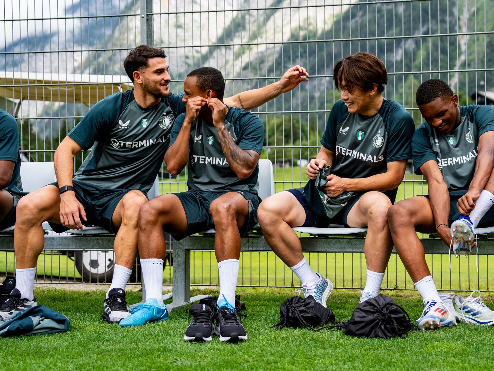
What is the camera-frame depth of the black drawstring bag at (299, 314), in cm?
612.9
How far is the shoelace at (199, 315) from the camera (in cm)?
585.5
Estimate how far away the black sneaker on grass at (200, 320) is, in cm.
573.8
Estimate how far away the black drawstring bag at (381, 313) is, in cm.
569.9
